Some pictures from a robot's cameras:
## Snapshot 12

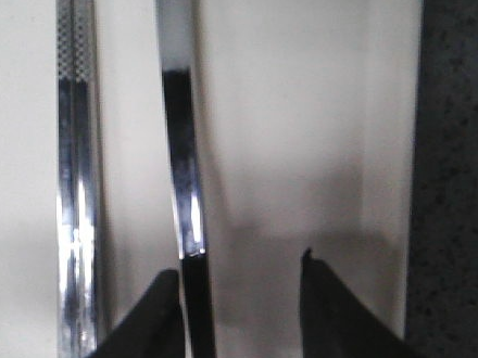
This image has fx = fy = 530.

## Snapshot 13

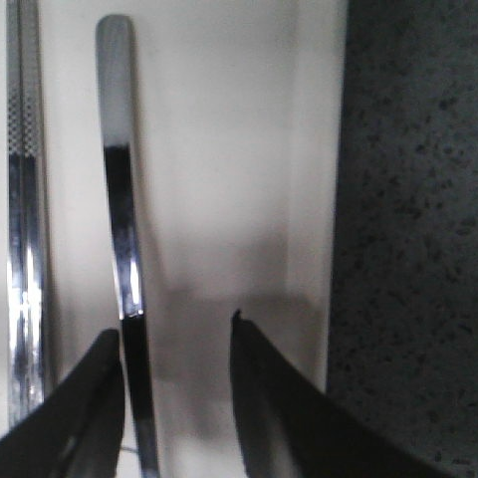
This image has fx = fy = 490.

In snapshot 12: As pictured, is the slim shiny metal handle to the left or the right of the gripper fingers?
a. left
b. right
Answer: a. left
